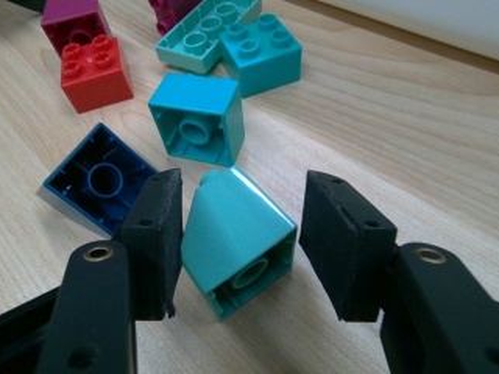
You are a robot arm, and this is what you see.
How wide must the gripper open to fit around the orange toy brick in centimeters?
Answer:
3.2 centimeters
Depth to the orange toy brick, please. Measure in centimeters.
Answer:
17.0 centimeters
